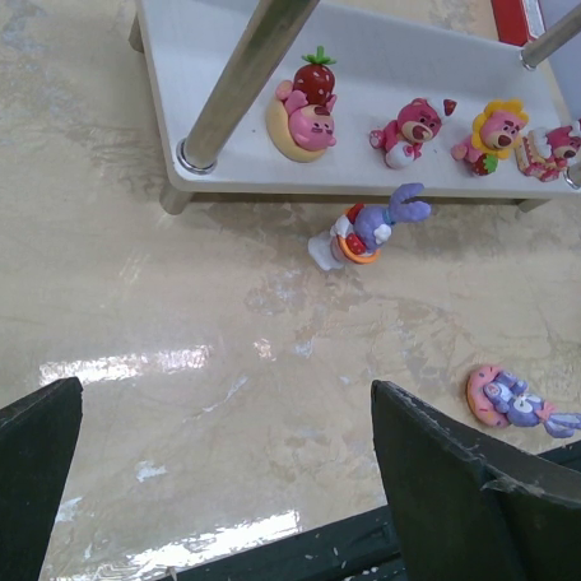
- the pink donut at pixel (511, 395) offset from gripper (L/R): 25.7 cm right
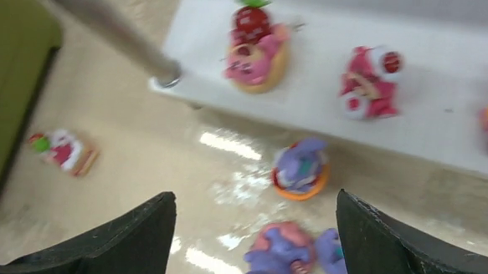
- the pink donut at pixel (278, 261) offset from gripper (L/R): 1.9 cm right
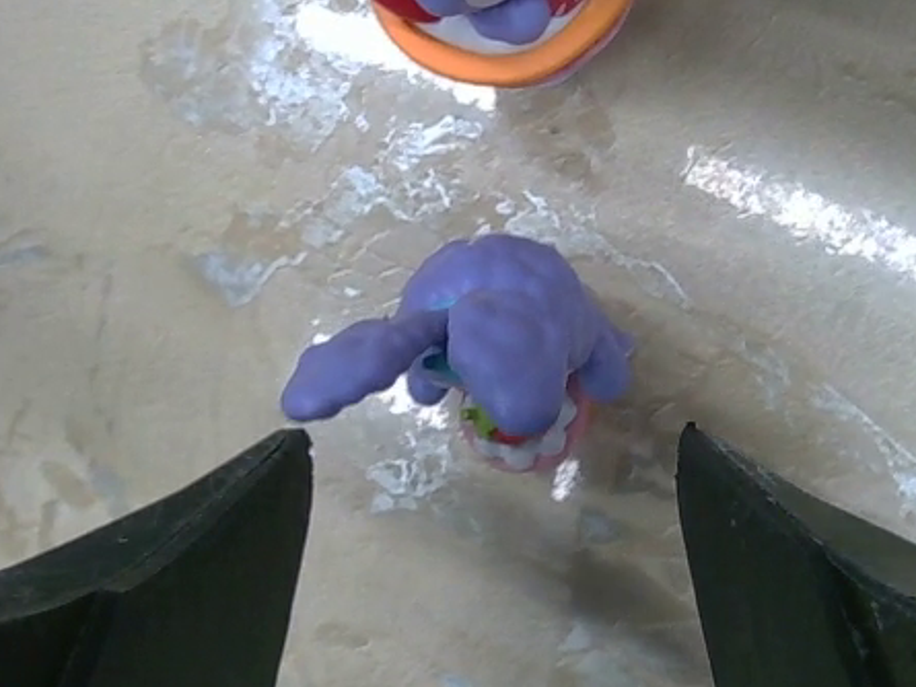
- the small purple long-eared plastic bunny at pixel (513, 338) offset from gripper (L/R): 0.3 cm right
